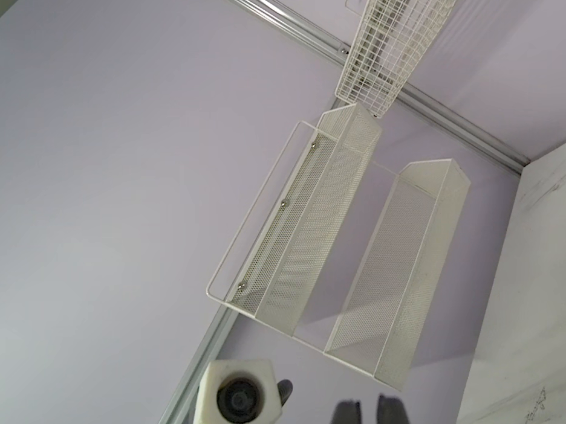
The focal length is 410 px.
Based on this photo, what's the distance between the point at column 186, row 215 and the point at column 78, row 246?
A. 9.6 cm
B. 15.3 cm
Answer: B.
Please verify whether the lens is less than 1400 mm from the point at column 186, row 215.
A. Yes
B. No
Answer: A.
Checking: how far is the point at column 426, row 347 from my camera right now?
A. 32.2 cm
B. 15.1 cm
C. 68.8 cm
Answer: C.
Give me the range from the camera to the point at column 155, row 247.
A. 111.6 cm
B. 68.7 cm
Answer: B.
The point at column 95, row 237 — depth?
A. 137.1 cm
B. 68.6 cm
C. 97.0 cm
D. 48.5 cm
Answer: B.
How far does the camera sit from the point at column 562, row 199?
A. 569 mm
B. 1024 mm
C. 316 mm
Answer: A.
